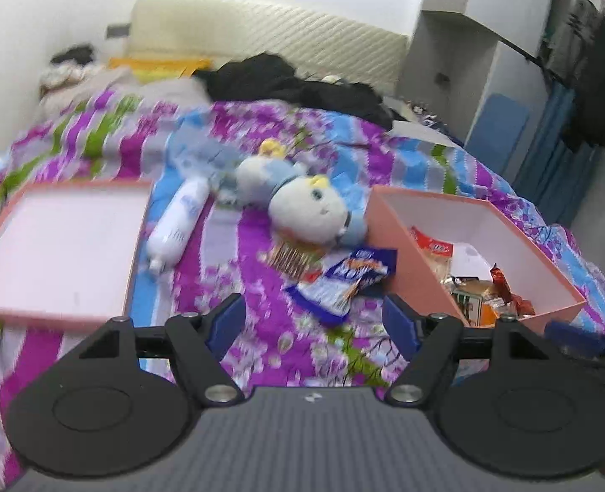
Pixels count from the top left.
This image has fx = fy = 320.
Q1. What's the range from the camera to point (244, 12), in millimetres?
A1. 1497 millimetres.

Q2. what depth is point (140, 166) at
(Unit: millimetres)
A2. 642 millimetres.

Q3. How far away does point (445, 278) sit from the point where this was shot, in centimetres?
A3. 53.1 centimetres.

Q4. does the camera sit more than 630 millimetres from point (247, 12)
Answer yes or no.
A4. Yes.

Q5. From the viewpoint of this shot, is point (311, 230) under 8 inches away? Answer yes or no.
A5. No.

